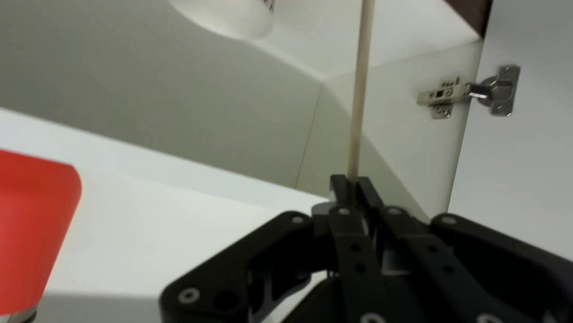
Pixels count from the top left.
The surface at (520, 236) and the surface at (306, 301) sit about 31.4 centimeters from each other.
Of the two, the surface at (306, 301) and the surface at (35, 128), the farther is the surface at (35, 128).
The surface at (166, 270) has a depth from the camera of 50.5 centimeters.
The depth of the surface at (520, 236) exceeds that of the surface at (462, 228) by 19.7 centimeters.
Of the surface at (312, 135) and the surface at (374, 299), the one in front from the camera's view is the surface at (374, 299).
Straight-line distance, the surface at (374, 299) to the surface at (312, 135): 56.1 centimeters.
